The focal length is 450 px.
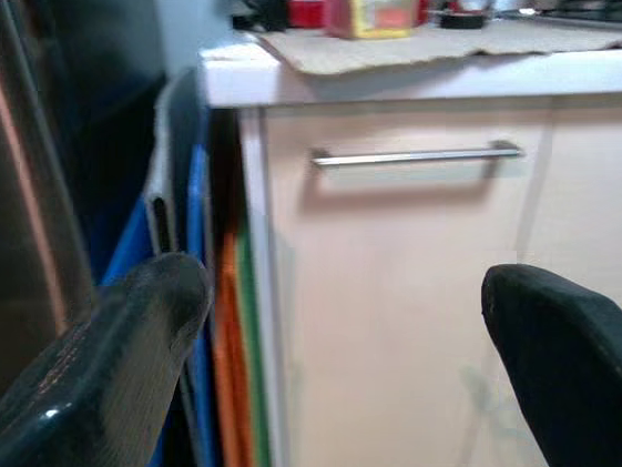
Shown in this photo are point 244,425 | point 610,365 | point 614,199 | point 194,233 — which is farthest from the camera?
point 244,425

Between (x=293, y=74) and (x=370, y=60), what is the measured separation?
0.064 metres

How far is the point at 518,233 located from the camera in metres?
0.490

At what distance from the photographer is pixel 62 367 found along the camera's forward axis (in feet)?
0.197

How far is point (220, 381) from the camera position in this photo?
50.6cm

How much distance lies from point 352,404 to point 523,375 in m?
0.560

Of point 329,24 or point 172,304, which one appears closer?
point 172,304

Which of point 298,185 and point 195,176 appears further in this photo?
point 298,185

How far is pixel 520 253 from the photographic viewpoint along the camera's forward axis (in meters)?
0.504

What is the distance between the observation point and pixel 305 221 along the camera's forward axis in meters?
0.455

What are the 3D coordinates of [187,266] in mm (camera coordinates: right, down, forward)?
(-26, 7, 93)

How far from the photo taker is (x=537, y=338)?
81 mm

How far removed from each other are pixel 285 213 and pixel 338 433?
0.366 meters

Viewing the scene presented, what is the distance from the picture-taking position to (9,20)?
0.308 metres

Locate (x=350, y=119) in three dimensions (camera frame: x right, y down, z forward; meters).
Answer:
(0.035, -0.102, 0.403)

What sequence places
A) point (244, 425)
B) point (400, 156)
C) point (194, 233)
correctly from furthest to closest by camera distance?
point (244, 425), point (400, 156), point (194, 233)

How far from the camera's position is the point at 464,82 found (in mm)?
383

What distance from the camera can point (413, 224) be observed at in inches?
18.46

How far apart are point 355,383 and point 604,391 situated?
0.550 metres

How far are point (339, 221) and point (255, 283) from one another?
114 millimetres

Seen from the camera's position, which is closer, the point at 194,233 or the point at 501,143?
the point at 194,233

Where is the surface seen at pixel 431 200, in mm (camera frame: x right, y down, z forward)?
(122, -34, 456)

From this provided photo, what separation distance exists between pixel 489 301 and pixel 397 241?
1.253ft
